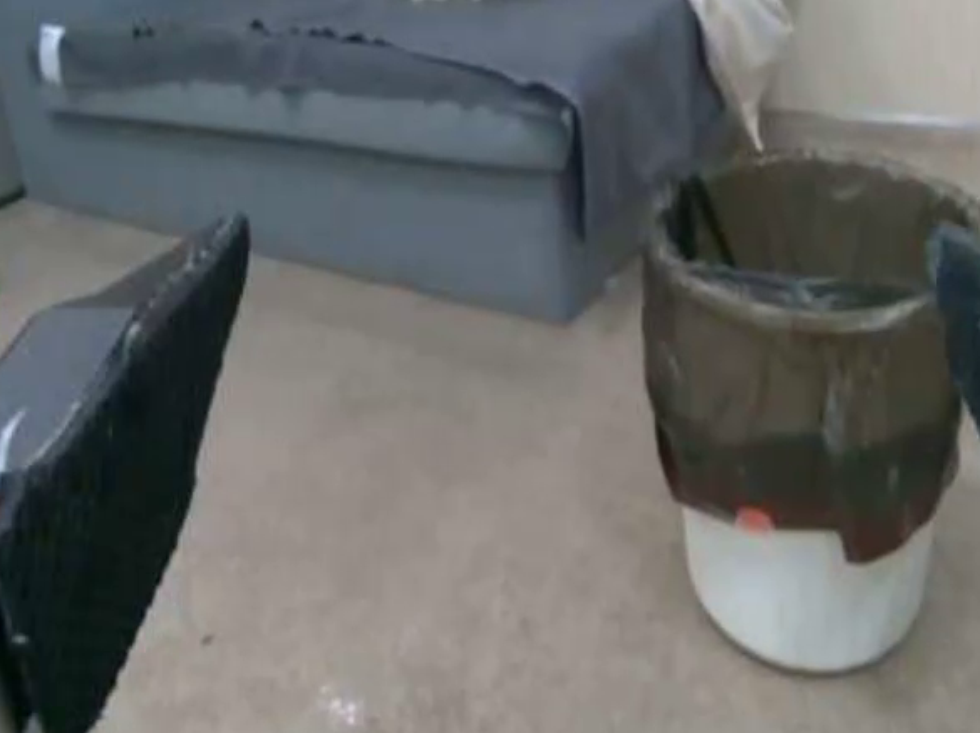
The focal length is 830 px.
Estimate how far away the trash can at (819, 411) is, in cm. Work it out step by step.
Actual size ≈ 21.9 cm
Edges: (646, 388), (957, 431)
Size in pixels = sqrt((957 - 646)^2 + (431 - 388)^2) = 314 px
Distance = focal length * actual size / size in pixels = 830 * 21.9 / 314 = 57.9 cm
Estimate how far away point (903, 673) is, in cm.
62.4
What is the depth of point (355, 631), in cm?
72.6
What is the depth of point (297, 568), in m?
0.796
